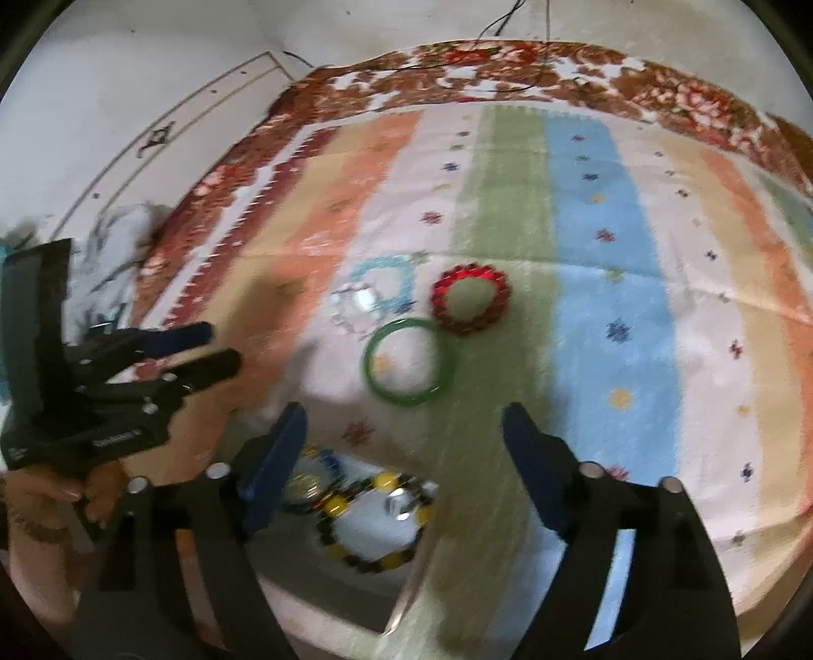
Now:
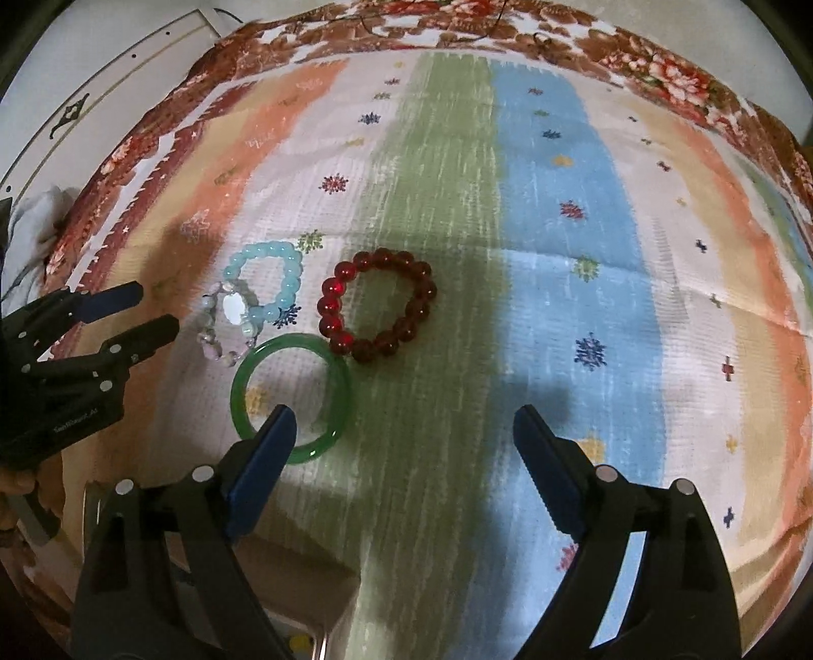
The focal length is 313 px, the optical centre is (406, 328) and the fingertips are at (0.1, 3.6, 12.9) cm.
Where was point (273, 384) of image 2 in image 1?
[396, 351]
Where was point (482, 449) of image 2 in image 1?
[544, 393]
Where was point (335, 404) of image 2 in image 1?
[443, 364]
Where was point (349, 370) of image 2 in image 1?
[453, 342]
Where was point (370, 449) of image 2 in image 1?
[466, 394]
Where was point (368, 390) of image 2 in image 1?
[466, 355]
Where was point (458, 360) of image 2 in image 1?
[526, 336]
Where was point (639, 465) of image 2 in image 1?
[660, 412]
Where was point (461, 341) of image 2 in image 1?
[529, 323]
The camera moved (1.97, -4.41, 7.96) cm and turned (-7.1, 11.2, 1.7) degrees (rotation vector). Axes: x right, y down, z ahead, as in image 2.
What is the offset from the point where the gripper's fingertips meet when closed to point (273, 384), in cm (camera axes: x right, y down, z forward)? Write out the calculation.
Match in image 1: (396, 351)
Lens distortion: small
With the camera's turn undone = (396, 351) rotated by (7.1, -11.2, -1.7) degrees = (334, 313)
Shift in y = 313 - 384 = -71 px
Pixels from centre = 313 - 328 = -15 px
Depth = (focal length · move down - pixels from centre · move ahead) / shift = (313 · (-4.41) - (-15) · 7.96) / (-71) = (-1380.33 - (-119.4)) / (-71) = -1260.93 / (-71) = 17.8 cm
Right of the camera ≈ -8.1 cm
Down from the camera ≈ 3.4 cm
From the fingertips = (right, down, depth) - fingertips = (-8.1, 3.4, 17.8) - (0.1, 3.6, 12.9) = (-8.2, -0.2, 4.9) cm
Between the fingers? no
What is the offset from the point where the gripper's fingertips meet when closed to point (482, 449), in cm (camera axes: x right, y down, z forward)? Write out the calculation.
Match in image 1: (544, 393)
Lens distortion: small
With the camera's turn undone = (544, 393) rotated by (7.1, -11.2, -1.7) degrees = (475, 348)
Shift in y = 348 - 449 = -101 px
Pixels from centre = 348 - 328 = 20 px
Depth = (focal length · move down - pixels from centre · move ahead) / shift = (313 · (-4.41) - 20 · 7.96) / (-101) = (-1380.33 - 159.2) / (-101) = -1539.53 / (-101) = 15.2 cm
Right of the camera ≈ 4.0 cm
Down from the camera ≈ 6.4 cm
From the fingertips = (right, down, depth) - fingertips = (4.0, 6.4, 15.2) - (0.1, 3.6, 12.9) = (3.9, 2.8, 2.3) cm
Between the fingers? no
